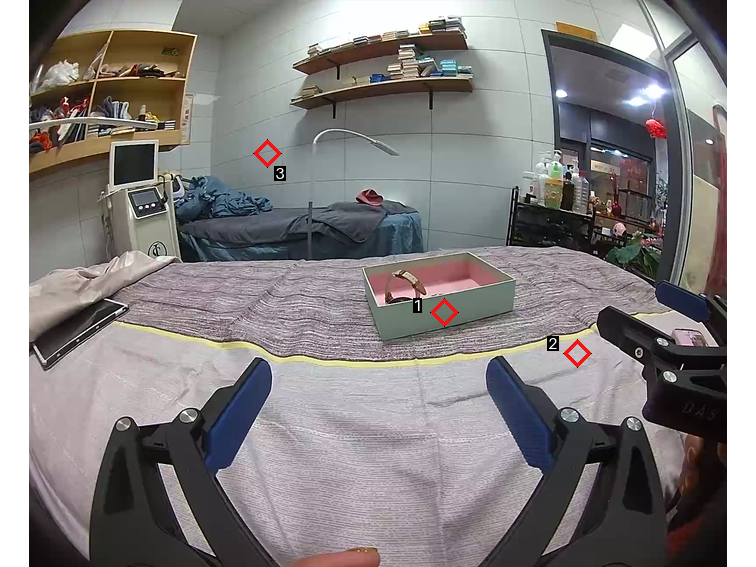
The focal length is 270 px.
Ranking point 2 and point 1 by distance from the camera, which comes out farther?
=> point 1
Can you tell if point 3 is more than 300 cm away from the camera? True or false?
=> false
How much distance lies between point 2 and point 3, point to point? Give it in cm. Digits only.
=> 232.7
